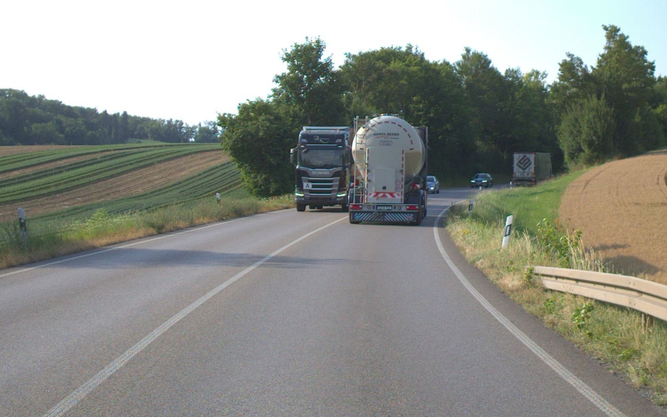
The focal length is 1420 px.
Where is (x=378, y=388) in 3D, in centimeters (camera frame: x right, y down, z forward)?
(34, 133, 1057)

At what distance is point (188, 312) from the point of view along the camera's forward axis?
16.3 meters

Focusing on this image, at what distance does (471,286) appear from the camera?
836 inches

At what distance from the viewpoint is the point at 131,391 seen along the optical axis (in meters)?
10.3

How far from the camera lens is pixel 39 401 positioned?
31.8 feet

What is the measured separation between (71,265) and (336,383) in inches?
582

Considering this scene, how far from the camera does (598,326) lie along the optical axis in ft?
47.2

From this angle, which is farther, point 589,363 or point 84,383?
point 589,363

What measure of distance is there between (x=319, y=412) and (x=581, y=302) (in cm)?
782

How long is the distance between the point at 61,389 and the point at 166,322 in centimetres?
498

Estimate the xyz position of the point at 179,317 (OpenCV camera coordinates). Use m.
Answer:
(-1.71, 1.20, 15.77)

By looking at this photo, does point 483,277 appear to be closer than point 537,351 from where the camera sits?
No

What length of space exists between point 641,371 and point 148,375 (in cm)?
407

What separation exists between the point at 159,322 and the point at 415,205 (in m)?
33.5

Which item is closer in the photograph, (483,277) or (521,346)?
(521,346)

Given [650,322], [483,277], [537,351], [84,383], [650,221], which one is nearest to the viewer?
[84,383]

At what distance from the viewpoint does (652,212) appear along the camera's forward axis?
2806 inches

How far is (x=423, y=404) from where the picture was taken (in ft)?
32.4

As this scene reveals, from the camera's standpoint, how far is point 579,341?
46.6 feet

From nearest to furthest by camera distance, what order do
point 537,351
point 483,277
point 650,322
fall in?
point 537,351 → point 650,322 → point 483,277

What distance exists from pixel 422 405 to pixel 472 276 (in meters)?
13.5

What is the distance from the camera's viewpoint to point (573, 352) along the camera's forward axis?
43.5ft

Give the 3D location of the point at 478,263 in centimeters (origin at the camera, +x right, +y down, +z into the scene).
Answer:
(276, 104, 2687)
